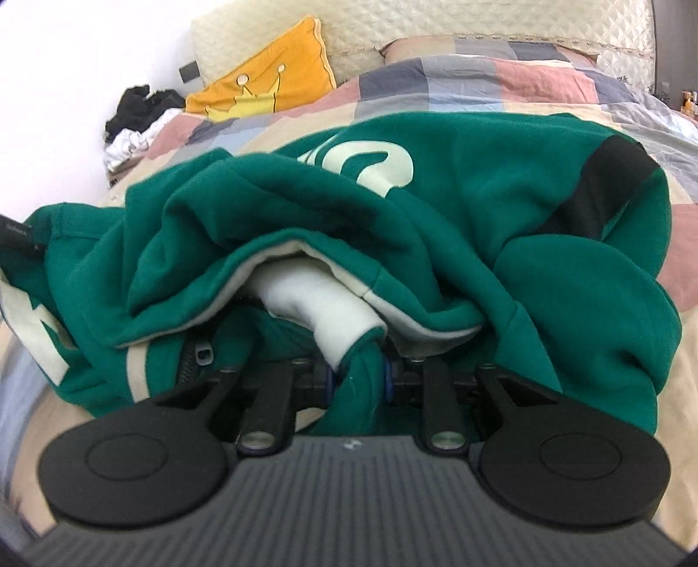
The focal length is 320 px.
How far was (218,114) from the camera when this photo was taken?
92.7 centimetres

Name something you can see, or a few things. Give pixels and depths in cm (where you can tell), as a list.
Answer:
- checked quilt (545, 74): 54.6 cm
- green sweatshirt (436, 210)

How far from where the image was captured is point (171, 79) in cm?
123.0

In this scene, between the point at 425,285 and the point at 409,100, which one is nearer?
the point at 425,285

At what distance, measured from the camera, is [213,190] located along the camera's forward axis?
0.328 feet

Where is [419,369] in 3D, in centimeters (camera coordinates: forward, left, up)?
(9.4, -2.0, -3.0)

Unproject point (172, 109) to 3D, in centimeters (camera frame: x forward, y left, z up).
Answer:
(115.4, 81.7, 72.2)

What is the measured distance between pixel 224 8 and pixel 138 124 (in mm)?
634

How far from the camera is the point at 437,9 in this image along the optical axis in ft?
2.48

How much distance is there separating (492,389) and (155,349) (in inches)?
4.72

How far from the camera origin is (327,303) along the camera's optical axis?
0.10 metres

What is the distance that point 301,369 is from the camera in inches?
3.74

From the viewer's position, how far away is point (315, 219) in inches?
4.45

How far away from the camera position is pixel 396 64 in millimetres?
691

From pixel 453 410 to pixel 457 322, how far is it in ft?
0.17

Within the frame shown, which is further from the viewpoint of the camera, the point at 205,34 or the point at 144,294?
the point at 205,34

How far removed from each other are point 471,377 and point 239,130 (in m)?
0.89

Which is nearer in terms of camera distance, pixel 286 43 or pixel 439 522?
pixel 439 522
